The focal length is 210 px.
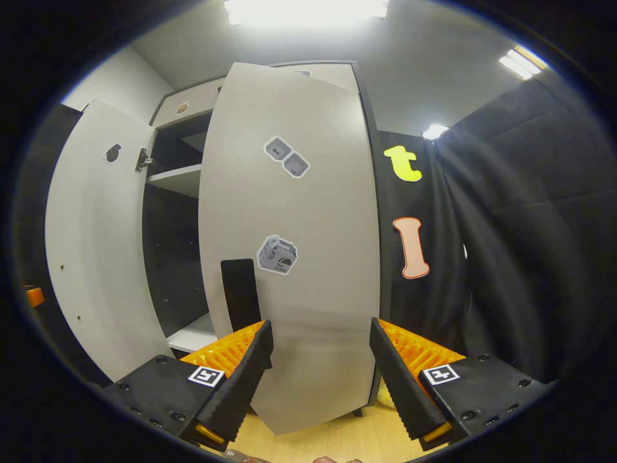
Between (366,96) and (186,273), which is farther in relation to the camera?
(186,273)

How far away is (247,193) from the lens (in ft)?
0.910

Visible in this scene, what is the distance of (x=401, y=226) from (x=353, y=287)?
0.649 metres

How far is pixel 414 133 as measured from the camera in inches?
43.69

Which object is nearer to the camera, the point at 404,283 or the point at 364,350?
the point at 364,350

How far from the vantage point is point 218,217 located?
272 millimetres

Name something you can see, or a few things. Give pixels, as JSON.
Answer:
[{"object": "black handle", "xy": [240, 292]}]

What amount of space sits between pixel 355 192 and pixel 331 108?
0.598 feet

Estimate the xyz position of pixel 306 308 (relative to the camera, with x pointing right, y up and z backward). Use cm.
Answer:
(-0.3, -12.7, -27.7)

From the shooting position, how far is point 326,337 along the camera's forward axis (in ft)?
0.912

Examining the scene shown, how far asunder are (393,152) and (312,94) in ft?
2.718

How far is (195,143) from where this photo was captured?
0.470 meters

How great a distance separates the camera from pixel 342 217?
285mm

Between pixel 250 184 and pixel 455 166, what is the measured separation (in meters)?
1.069

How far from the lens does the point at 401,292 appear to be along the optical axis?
770 mm

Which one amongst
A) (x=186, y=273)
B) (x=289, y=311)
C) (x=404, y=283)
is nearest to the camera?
(x=289, y=311)

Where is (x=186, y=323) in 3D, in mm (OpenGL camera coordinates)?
(-364, -302, -466)

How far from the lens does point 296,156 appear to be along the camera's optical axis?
28.6cm
